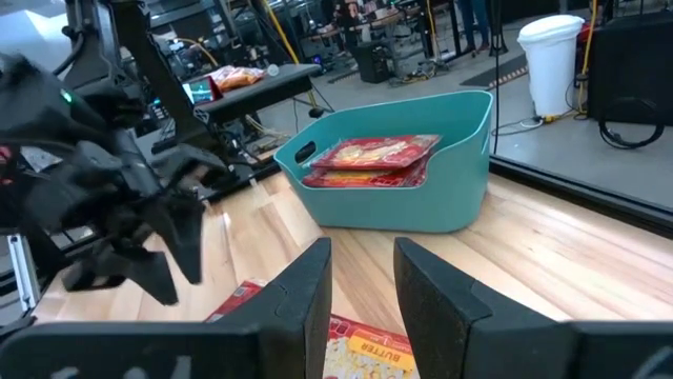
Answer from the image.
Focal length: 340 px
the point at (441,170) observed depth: 35.5 cm
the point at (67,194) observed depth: 26.7 cm
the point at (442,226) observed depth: 39.4 cm
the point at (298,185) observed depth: 46.6 cm
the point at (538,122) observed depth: 238.0 cm
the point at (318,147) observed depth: 55.7 cm
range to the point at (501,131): 245.3 cm
